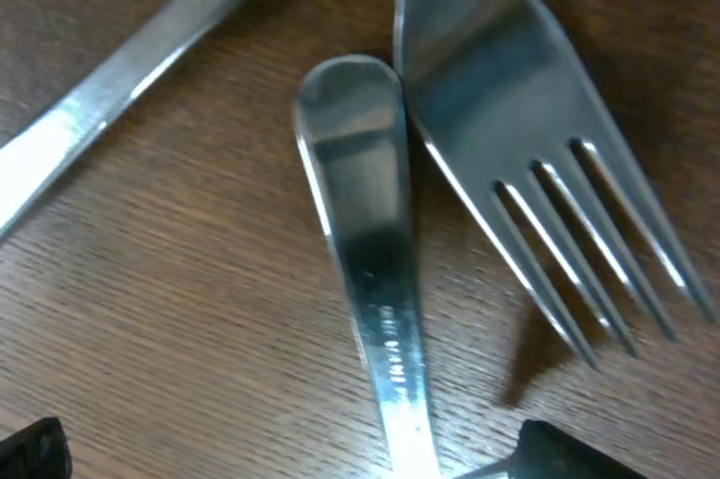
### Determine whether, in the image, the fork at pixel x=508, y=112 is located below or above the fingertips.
Above

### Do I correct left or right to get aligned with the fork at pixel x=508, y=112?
Right

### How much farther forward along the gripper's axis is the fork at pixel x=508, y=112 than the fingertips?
Roughly 16 mm

